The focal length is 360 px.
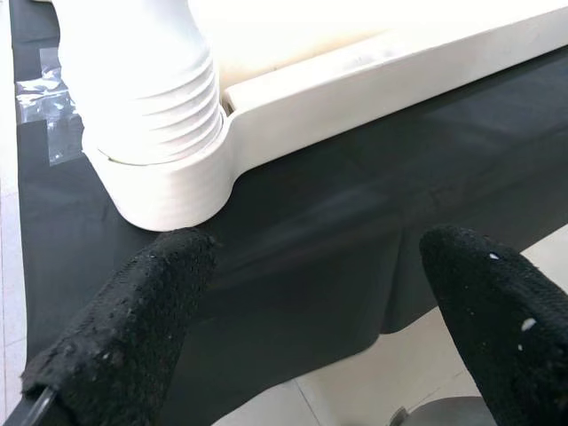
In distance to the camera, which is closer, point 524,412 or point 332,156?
point 524,412

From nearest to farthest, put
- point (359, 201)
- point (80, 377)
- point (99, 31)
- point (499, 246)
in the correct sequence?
point (80, 377), point (499, 246), point (99, 31), point (359, 201)

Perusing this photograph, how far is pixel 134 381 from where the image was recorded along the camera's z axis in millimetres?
60

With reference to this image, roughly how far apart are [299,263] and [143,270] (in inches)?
4.54

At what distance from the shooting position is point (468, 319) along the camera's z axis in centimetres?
7.7

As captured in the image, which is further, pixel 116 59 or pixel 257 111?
pixel 257 111

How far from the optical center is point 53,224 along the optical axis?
177 mm

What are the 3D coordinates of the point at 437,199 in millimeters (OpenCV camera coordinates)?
(85, -9, 204)

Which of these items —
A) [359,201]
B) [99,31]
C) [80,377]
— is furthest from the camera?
[359,201]

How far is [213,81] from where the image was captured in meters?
0.142

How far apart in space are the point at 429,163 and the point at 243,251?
124mm

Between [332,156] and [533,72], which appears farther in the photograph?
[533,72]

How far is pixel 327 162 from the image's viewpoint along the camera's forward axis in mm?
210

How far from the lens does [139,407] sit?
2.46 inches

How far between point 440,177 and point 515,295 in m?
0.157

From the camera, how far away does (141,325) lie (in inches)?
2.43

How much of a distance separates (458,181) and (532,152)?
61 mm

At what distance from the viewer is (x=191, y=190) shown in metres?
0.165

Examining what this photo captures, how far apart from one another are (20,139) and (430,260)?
0.785ft

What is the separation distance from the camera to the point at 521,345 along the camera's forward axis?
62mm

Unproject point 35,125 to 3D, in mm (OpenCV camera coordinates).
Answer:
(-157, -56, 224)

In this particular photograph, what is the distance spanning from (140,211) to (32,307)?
58mm

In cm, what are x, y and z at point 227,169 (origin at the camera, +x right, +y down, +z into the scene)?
(-2.9, -2.2, 18.0)
